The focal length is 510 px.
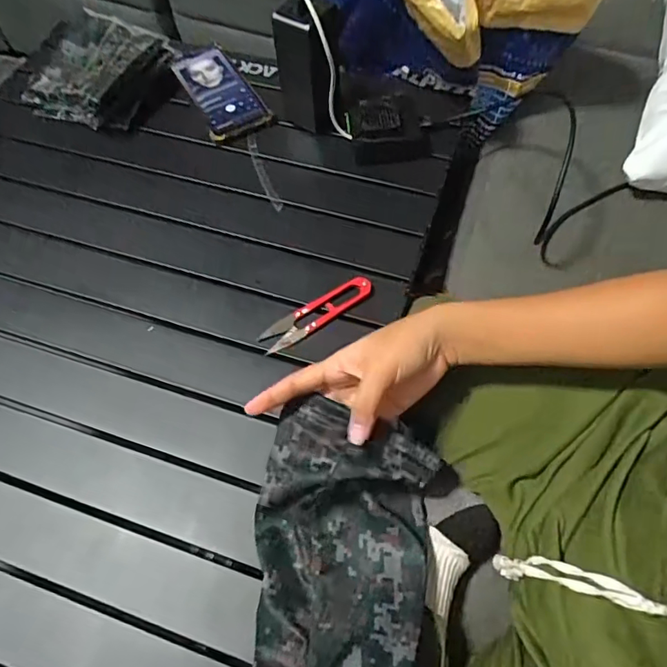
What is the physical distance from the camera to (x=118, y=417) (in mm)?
452

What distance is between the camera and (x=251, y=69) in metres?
0.672

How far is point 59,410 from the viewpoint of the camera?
458mm

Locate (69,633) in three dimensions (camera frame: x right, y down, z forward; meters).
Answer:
(-0.189, 0.215, 0.365)

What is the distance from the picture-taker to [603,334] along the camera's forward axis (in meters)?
0.365

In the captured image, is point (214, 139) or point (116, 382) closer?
point (116, 382)

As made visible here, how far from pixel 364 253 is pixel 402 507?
24.8 cm

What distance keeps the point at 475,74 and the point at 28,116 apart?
55.1 cm

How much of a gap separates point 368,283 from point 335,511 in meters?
0.215

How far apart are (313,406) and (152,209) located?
314mm

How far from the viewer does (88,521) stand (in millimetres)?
411

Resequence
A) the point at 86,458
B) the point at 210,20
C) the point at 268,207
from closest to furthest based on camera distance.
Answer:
the point at 86,458, the point at 268,207, the point at 210,20

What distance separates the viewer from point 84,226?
55.0 centimetres

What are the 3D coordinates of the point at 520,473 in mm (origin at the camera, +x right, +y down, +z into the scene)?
(153, 114, 415)

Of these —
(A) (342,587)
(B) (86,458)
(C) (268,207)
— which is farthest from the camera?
(C) (268,207)

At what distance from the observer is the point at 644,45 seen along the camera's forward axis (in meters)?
0.771

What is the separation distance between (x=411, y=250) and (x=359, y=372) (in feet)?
0.653

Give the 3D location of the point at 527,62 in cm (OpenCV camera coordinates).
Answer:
(23.1, -32.2, 60.7)

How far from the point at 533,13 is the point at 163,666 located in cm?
69.9

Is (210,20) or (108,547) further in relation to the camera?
(210,20)

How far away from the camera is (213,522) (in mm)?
412

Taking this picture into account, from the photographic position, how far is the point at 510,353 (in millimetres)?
388

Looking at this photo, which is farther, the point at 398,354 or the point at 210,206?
the point at 210,206
